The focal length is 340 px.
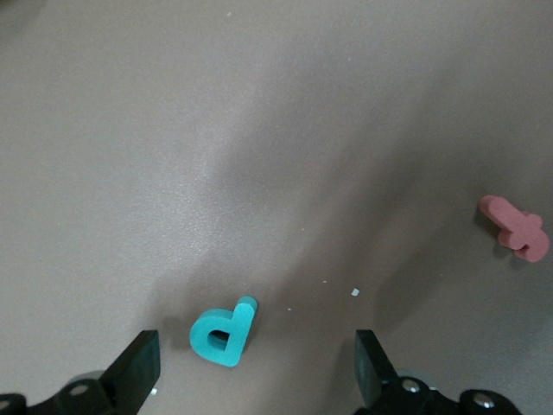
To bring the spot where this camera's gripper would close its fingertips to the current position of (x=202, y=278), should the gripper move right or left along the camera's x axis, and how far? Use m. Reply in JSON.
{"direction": "left", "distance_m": 0.025}

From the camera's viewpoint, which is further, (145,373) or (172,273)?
(172,273)

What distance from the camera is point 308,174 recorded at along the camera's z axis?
0.492ft

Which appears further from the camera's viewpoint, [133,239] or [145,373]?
[133,239]

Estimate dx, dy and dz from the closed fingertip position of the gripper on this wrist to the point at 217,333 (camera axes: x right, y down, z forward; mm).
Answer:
(-19, -5, -6)

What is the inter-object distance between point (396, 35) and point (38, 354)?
22.4cm

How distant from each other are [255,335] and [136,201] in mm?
83

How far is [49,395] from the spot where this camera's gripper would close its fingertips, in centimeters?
10.7

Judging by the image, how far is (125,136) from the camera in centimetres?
15.2

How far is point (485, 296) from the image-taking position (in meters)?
0.151

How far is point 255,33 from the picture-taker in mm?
145

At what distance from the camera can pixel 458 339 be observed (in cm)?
15.4

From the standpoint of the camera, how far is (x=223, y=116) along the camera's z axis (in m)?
0.149

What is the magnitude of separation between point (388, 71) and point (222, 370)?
157 millimetres

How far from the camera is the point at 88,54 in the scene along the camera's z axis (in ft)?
0.490

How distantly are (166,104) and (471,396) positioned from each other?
0.157 meters

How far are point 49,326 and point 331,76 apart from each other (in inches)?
6.99

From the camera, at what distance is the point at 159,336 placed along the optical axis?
160mm

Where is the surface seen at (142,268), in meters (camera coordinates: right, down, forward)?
(-0.064, 0.027, 0.157)

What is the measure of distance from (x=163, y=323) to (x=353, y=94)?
137 mm

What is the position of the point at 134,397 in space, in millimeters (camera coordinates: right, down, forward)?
(-54, 70, 124)

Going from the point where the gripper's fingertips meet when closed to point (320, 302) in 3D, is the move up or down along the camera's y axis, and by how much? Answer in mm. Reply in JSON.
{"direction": "up", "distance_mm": 20}

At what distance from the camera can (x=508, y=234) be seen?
0.470ft

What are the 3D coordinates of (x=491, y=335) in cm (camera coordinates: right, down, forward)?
(9.8, 5.7, 15.3)
